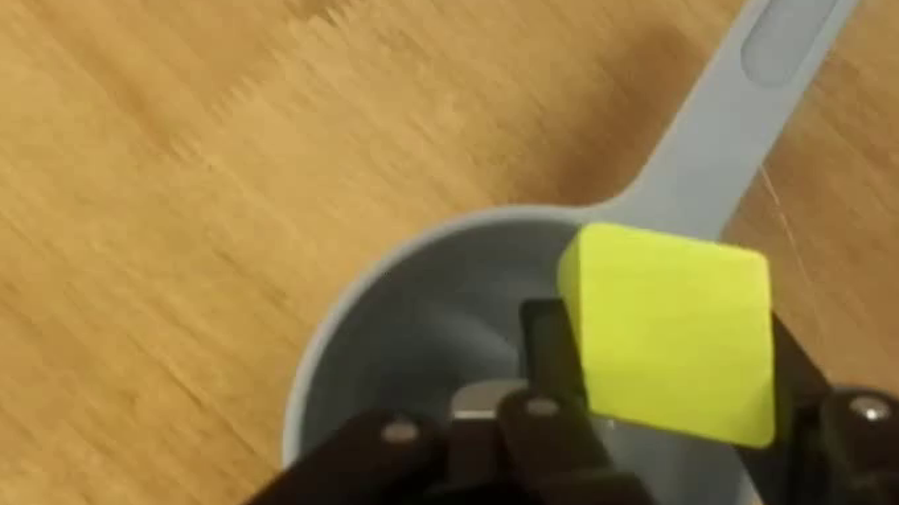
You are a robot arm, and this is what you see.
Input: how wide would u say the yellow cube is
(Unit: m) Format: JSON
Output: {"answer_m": 0.032}
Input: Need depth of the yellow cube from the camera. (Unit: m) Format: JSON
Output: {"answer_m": 0.148}
